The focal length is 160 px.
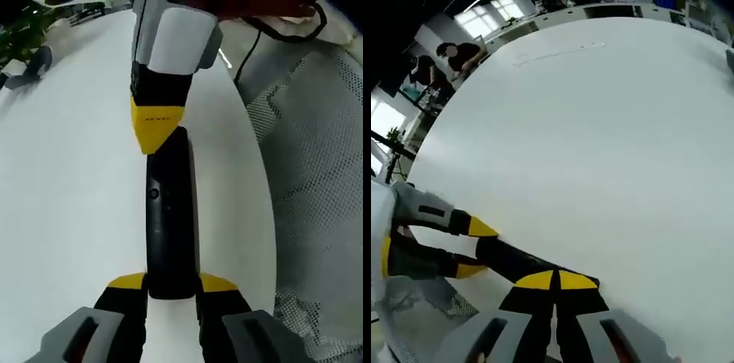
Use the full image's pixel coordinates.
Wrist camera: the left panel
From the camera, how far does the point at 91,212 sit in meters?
0.135

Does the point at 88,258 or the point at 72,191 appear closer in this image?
the point at 88,258

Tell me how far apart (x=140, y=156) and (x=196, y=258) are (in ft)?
0.352

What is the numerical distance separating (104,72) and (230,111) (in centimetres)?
22.2

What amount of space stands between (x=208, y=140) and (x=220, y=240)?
0.318ft

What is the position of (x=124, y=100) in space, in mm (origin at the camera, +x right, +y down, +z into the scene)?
(-72, -107, 180)

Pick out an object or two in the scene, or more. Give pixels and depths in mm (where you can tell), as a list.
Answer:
- remote control (170,218): 124 mm
- white desk (51,190): 140 mm
- green plant (2,41)
- mesh chair (346,190)

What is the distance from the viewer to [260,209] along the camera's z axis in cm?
13.7

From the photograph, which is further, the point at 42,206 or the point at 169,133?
the point at 42,206

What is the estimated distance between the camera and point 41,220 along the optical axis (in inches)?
5.06

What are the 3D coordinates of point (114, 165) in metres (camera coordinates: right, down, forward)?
(-0.067, -0.017, 0.150)

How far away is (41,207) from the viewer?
133mm

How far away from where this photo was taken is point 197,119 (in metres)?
0.168

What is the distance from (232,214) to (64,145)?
8.14 inches

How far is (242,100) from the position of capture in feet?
0.653

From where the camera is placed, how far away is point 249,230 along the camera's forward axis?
5.13 inches

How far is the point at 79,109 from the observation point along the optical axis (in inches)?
6.98

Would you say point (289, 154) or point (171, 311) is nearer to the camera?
point (171, 311)
